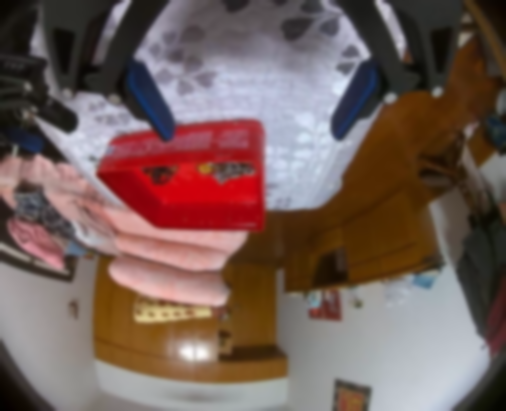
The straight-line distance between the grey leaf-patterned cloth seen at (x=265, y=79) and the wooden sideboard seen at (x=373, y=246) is 160.5 centimetres.
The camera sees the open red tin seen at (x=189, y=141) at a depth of 21.8 centimetres.
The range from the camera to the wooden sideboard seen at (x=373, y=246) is 133.7 centimetres.
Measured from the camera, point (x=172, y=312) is 81.9 centimetres away.
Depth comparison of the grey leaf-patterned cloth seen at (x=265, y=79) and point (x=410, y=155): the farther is point (x=410, y=155).
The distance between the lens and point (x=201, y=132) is 22.4 centimetres.
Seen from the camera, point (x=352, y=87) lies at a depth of 7.4 centimetres.
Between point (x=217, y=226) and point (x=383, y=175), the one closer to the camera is point (x=217, y=226).
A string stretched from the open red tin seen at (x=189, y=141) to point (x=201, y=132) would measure 1.9 centimetres.
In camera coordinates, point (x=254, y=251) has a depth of 286.4 centimetres.
